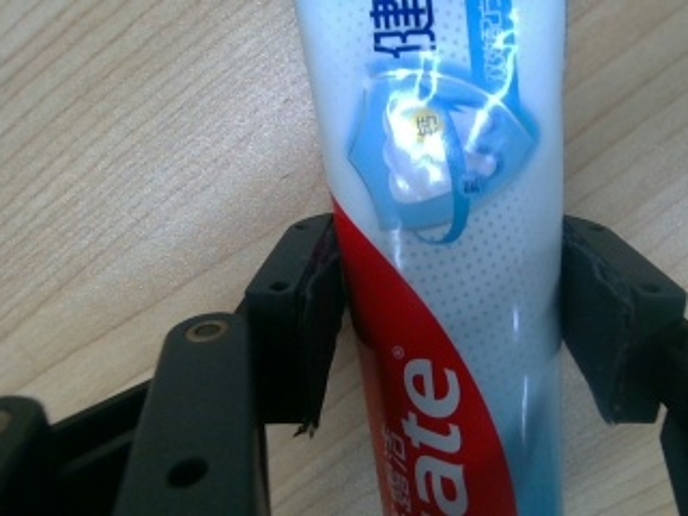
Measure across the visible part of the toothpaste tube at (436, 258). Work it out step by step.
Real size ≈ 3.5 cm
Edge pixels: (345, 258), (557, 258)
Size in pixels = 557 - 345 = 212 px
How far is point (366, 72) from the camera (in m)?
0.066
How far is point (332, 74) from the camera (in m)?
0.068
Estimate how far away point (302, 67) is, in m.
0.097
